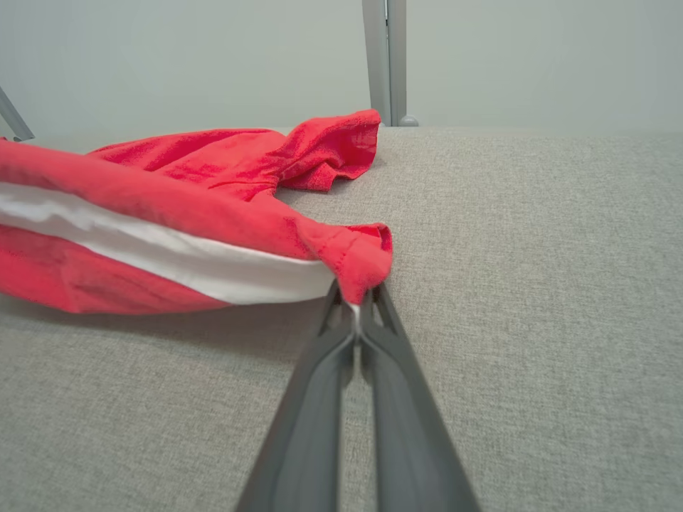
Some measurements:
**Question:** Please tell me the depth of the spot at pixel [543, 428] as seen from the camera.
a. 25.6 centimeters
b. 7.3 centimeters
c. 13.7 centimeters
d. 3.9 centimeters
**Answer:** c

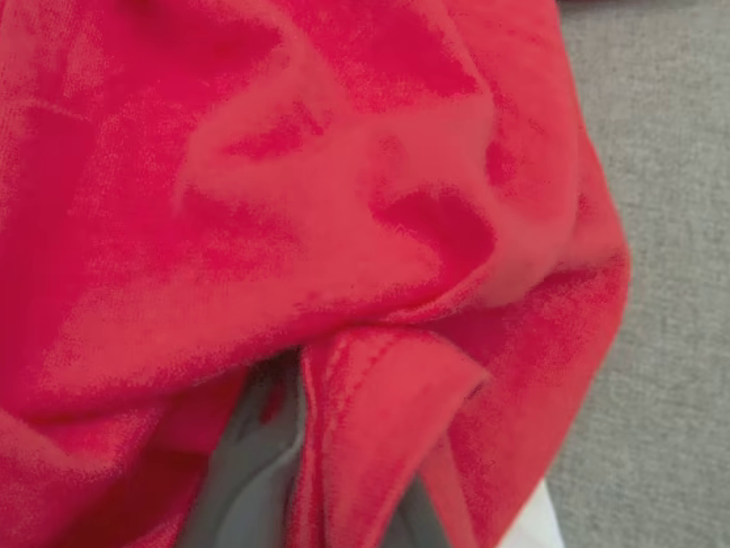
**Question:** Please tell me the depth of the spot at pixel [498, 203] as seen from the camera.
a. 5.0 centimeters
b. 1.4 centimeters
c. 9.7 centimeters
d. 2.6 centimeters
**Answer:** c

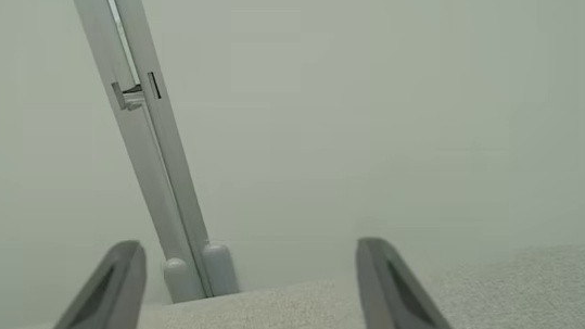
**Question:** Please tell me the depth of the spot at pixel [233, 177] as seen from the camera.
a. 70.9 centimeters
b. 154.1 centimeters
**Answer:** a

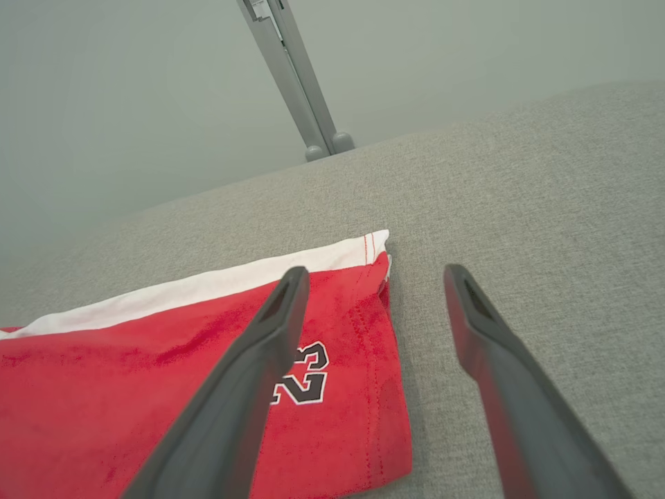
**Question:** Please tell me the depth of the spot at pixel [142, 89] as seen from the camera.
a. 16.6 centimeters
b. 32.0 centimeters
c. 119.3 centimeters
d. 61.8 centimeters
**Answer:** d

